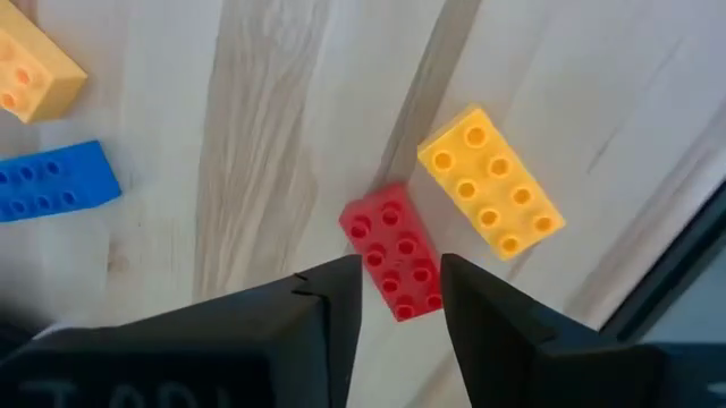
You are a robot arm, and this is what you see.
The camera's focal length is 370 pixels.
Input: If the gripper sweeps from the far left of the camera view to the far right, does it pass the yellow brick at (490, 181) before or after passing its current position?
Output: After
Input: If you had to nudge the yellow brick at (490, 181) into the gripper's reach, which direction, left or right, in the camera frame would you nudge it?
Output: Left
